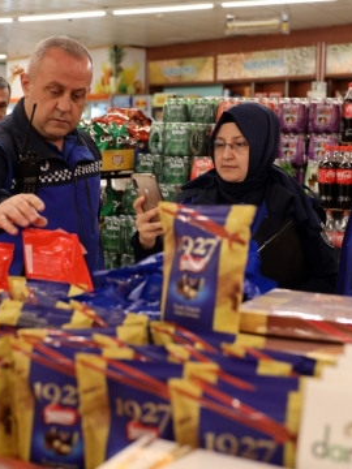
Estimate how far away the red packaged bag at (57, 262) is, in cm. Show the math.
Edges: (23, 260), (85, 260)
Real span ≈ 16.5 cm
Span in the image = 85 - 23 = 62 px
Focal length ≈ 740 px
Depth = focal length × real span / span in the image = 740 × 16.5 / 62 = 196.9 cm
